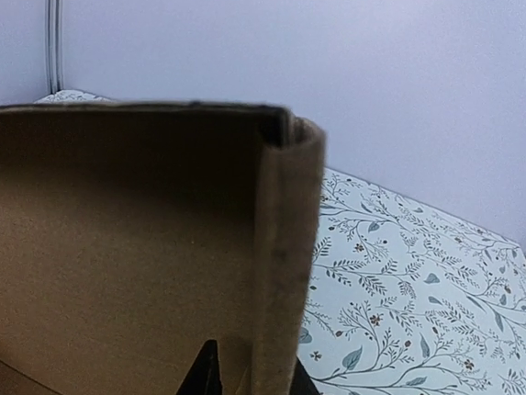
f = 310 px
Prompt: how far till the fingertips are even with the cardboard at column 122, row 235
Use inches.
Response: 1.6

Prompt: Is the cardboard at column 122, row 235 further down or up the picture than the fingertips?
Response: up

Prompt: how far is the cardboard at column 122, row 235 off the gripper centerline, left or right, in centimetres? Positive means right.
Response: -4.9

